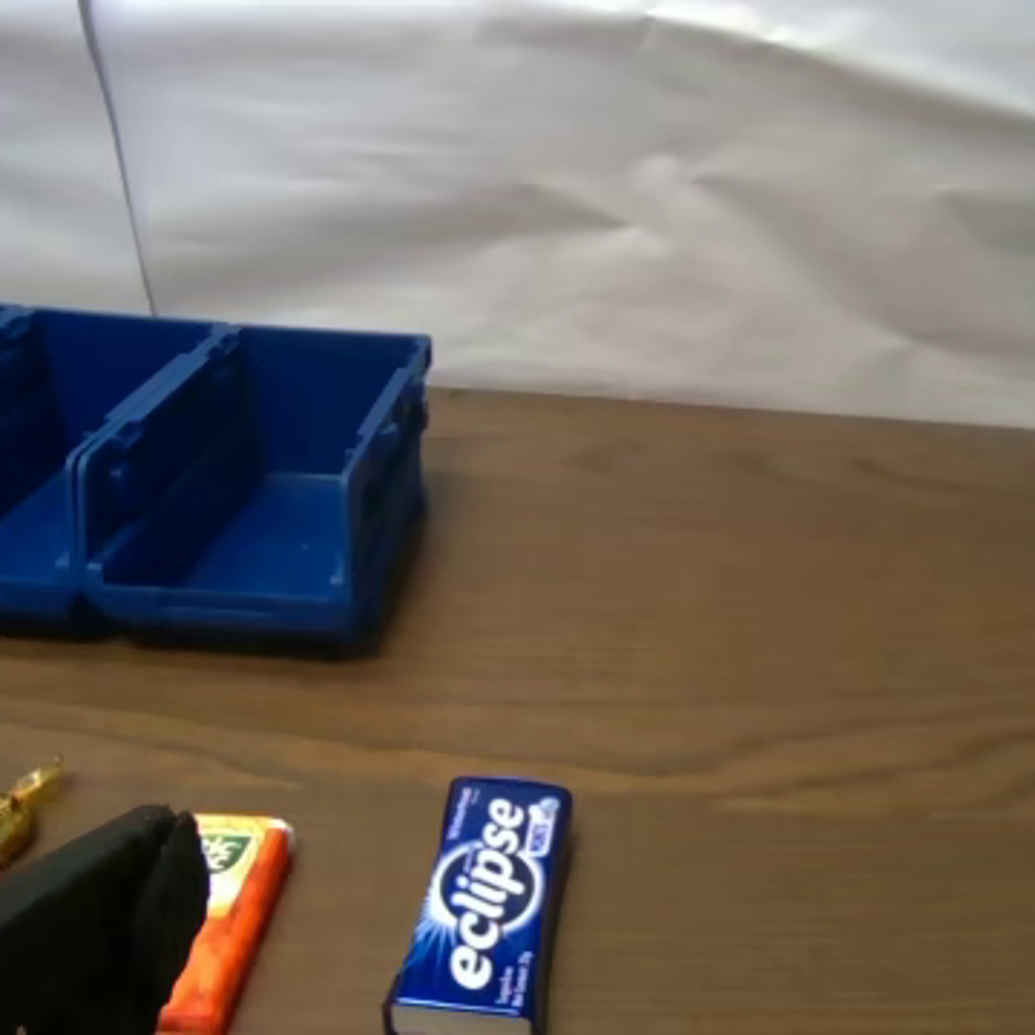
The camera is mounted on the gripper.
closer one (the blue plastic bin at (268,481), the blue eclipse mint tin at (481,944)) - The blue eclipse mint tin
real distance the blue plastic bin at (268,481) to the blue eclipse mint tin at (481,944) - 12 inches
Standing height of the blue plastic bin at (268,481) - 3 inches
